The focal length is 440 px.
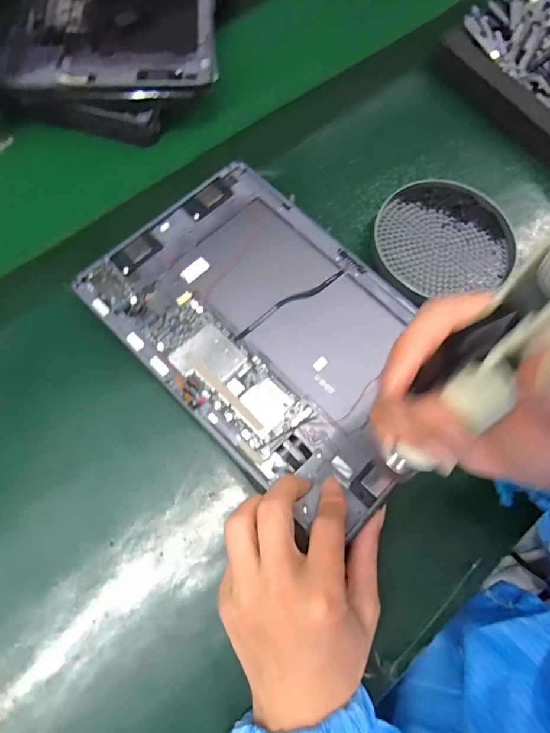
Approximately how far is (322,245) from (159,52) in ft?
0.747

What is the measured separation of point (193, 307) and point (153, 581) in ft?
0.605

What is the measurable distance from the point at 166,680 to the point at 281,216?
0.324 m

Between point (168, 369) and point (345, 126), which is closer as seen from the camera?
point (168, 369)

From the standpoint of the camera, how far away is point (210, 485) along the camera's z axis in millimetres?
308

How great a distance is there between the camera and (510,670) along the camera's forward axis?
251 millimetres

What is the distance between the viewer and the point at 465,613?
12.23 inches

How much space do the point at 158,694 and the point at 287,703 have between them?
0.088 m

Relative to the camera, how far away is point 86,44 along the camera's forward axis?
381mm

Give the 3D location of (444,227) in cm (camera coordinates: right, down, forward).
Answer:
(14.2, -11.7, 37.3)

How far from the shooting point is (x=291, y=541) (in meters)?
0.233

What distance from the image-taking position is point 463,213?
1.231ft

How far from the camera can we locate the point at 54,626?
0.900 feet

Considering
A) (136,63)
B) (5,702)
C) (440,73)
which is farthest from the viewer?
(440,73)

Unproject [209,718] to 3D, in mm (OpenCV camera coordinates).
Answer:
(-39, 206, 260)

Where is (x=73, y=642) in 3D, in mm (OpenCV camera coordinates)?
(-123, 169, 272)

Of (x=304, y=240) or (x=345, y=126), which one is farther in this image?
(x=345, y=126)

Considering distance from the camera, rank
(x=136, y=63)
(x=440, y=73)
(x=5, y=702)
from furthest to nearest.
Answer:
(x=440, y=73) > (x=136, y=63) > (x=5, y=702)

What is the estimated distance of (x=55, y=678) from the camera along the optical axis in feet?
0.871

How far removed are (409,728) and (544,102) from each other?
52.0 centimetres

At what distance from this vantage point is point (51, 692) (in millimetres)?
263

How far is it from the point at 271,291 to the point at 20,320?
19.4 cm

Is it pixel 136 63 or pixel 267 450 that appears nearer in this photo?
pixel 267 450
